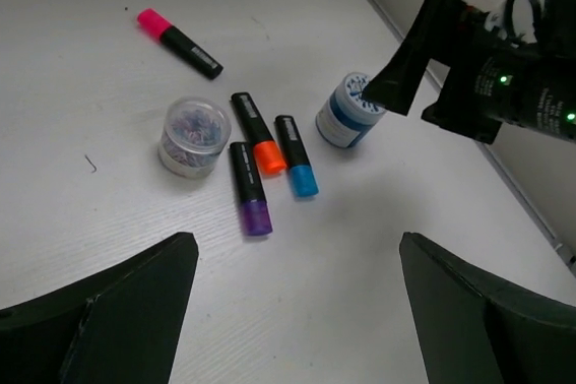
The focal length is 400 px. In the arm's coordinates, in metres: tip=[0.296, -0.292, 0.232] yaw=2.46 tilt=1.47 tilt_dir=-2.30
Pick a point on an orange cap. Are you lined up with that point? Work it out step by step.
Orange cap: pixel (267, 154)
Spot straight below the gripper: (187, 353)
Offset right in the picture ≈ 0.048 m
Offset up in the picture ≈ 0.204 m
Picture right, in the arm's axes = (cos(yaw), sin(yaw)) = (cos(2.46), sin(2.46)) = (-0.777, 0.630)
Picture up, in the arm's axes = (-sin(yaw), cos(yaw)) = (-0.630, -0.777)
Move = offset right * picture right + offset up * picture up = 0.048 * (-0.777, 0.630) + 0.204 * (-0.630, -0.777) = (-0.166, -0.128) m
Target = tip + move = (0.296, -0.292) + (-0.166, -0.128) = (0.130, -0.420) m
Distance to move = sqrt((-0.166)^2 + (-0.128)^2) = 0.210 m
Lined up (within 0.02 m)? 0.210 >= 0.02, so no
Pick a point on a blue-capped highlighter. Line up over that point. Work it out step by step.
Blue-capped highlighter: pixel (304, 183)
Spot straight below the gripper: (187, 353)
Offset right in the picture ≈ 0.092 m
Offset up in the picture ≈ 0.180 m
Picture right, in the arm's axes = (cos(yaw), sin(yaw)) = (cos(2.46), sin(2.46)) = (-0.777, 0.630)
Picture up, in the arm's axes = (-sin(yaw), cos(yaw)) = (-0.630, -0.777)
Move = offset right * picture right + offset up * picture up = 0.092 * (-0.777, 0.630) + 0.180 * (-0.630, -0.777) = (-0.185, -0.082) m
Target = tip + move = (0.296, -0.292) + (-0.185, -0.082) = (0.111, -0.374) m
Distance to move = sqrt((-0.185)^2 + (-0.082)^2) = 0.202 m
Already lined up (within 0.02 m)? 0.202 >= 0.02, so no
